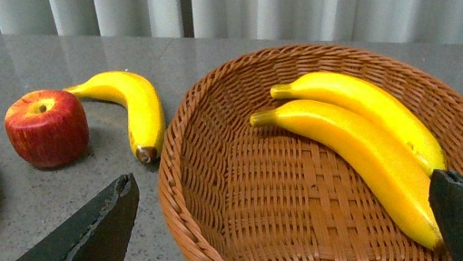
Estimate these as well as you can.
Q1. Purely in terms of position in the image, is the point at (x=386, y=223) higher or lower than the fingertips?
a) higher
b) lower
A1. b) lower

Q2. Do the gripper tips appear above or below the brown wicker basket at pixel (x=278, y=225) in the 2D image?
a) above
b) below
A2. a) above

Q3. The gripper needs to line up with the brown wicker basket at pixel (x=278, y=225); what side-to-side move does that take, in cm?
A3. right by 1.8 cm

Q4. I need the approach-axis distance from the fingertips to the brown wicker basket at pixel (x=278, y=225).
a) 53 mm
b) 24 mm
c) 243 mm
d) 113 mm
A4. d) 113 mm

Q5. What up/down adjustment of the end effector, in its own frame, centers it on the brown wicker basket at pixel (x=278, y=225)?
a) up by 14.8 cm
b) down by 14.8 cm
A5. b) down by 14.8 cm

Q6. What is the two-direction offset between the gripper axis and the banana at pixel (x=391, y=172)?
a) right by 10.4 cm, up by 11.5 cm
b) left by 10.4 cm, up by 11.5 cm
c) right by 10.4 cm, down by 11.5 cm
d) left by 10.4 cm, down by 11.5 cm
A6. c) right by 10.4 cm, down by 11.5 cm

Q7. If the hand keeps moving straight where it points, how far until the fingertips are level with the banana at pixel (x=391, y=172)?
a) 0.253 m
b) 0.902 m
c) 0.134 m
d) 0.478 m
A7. c) 0.134 m

